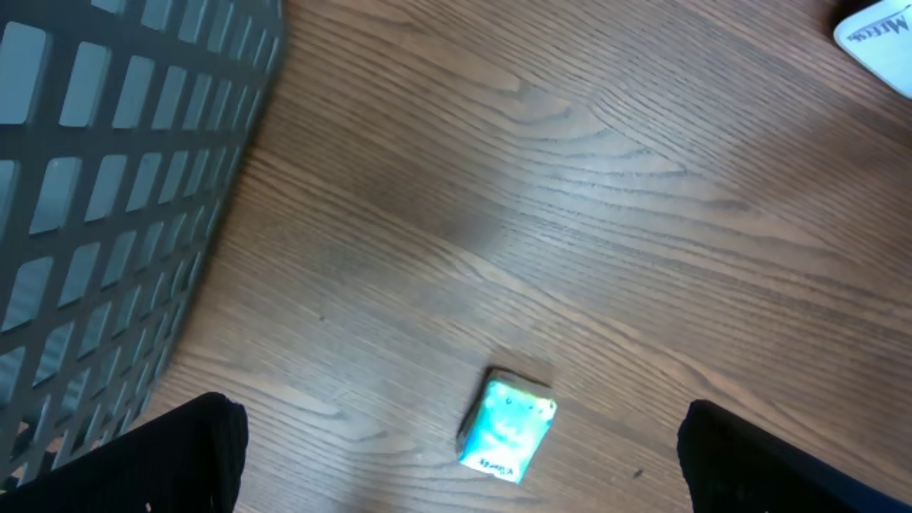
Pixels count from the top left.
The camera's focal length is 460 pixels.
What's the planar correction from the current tool axis to the grey basket at (100,171)?
0.126 m to the left and 0.028 m up.
Does the TCP fall short of the grey basket at (100,171) after 0.05 m along its heading? True or false?
True.
